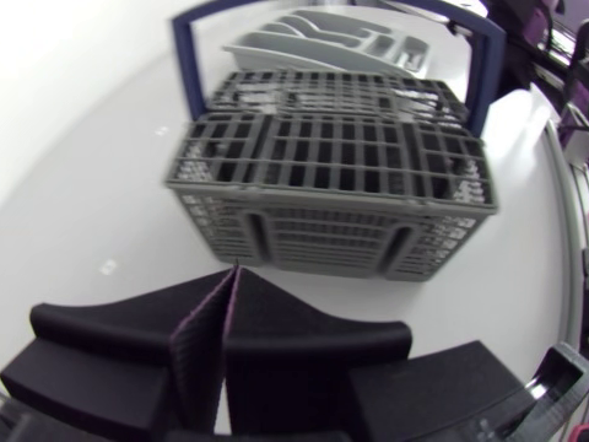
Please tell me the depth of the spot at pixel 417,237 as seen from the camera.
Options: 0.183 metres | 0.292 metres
0.183 metres
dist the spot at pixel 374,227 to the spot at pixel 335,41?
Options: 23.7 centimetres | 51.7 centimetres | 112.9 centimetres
51.7 centimetres
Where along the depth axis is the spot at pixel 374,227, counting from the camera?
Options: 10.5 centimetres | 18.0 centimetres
18.0 centimetres
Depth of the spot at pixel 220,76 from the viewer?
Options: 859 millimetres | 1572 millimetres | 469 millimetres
469 millimetres
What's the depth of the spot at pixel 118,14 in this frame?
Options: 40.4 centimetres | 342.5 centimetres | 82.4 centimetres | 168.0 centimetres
40.4 centimetres
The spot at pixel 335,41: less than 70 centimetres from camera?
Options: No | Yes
Yes
